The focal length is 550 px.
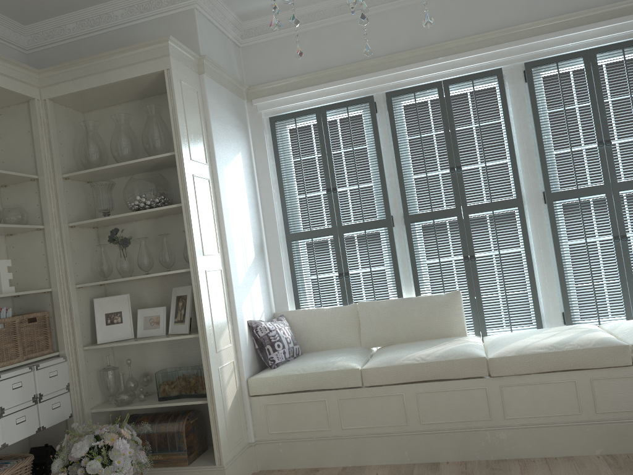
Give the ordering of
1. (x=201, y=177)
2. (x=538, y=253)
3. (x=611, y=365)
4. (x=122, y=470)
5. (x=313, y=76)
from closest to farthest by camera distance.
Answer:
(x=122, y=470) → (x=611, y=365) → (x=201, y=177) → (x=538, y=253) → (x=313, y=76)

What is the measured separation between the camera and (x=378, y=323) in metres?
4.08

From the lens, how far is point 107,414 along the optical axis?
12.3 feet

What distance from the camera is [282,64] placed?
4459 millimetres

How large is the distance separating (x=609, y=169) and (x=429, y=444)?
2258mm

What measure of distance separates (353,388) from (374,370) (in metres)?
0.19

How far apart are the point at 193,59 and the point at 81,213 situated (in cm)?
131

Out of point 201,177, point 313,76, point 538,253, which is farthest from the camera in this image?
point 313,76

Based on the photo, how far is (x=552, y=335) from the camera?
3.50 metres

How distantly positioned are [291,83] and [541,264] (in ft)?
7.81

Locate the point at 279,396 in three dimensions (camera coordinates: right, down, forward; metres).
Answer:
(-0.24, 1.06, 3.64)

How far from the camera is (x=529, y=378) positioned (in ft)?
10.7

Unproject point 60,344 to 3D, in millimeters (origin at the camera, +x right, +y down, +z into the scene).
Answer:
(-1636, 681, 3501)

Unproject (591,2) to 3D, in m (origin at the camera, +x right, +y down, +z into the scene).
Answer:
(1.95, -1.67, 3.89)

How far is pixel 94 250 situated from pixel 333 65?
7.52 feet

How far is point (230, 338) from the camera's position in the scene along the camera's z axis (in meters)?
3.62

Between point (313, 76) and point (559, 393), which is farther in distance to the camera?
point (313, 76)

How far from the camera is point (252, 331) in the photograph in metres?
3.85

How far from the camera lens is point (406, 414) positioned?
3425 mm

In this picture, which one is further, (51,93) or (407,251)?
(407,251)

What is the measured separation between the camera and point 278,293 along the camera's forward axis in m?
4.45

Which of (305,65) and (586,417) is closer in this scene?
(586,417)

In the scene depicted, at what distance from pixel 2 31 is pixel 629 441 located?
483 centimetres
